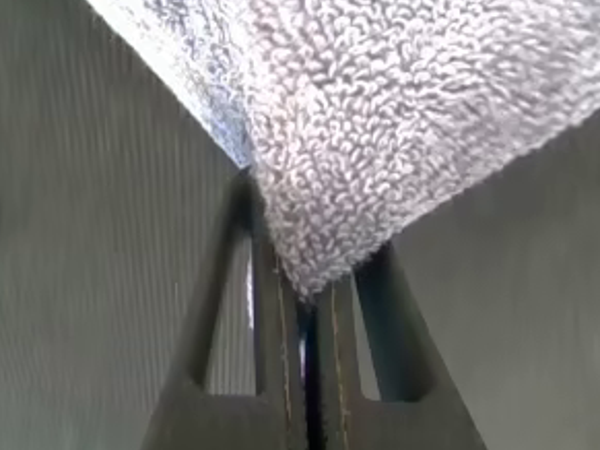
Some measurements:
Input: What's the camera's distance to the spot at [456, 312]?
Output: 16.8 cm
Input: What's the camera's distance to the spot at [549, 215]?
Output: 15.4 cm
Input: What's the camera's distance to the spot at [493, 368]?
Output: 17.9 cm
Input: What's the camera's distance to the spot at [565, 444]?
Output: 19.6 cm
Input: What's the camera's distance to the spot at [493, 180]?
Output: 14.9 cm
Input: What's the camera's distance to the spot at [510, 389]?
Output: 18.3 cm
